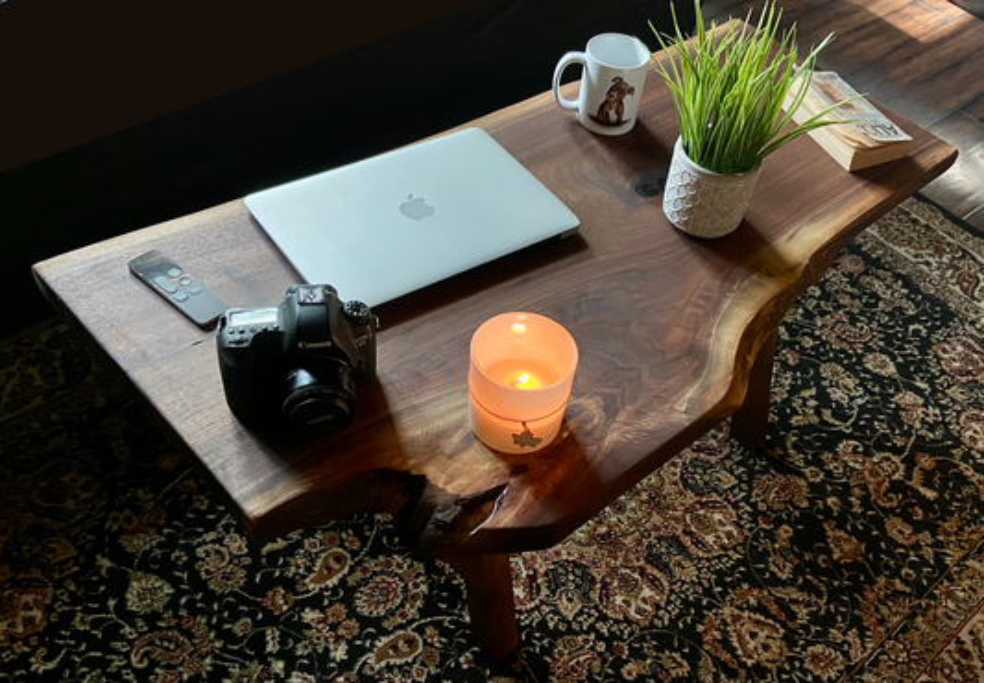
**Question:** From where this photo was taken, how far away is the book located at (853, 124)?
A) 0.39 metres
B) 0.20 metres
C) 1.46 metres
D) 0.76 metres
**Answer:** C

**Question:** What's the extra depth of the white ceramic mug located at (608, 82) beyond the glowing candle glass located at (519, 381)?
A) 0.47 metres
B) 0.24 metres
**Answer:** B

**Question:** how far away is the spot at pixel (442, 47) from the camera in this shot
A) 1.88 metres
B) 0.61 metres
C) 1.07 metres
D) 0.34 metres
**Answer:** A

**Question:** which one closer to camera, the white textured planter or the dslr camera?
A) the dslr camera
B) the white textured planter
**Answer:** A

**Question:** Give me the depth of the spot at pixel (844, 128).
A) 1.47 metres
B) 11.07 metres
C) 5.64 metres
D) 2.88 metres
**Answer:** A

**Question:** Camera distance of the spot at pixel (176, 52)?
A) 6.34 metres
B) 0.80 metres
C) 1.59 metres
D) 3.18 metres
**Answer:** C

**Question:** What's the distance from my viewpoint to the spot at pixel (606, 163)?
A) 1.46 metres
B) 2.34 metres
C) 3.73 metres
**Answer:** A

